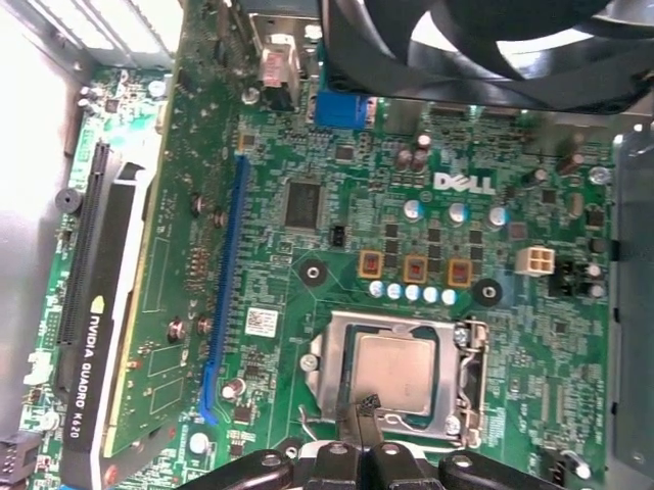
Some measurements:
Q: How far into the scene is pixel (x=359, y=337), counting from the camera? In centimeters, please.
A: around 17 centimeters
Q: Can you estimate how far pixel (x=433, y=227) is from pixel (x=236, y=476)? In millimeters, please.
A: around 126 millimeters
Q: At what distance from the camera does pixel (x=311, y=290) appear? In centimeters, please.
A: around 18 centimeters
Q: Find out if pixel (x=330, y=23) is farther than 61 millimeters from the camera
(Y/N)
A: Y
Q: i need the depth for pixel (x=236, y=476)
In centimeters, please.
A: around 9 centimeters
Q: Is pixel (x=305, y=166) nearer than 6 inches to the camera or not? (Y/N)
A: N
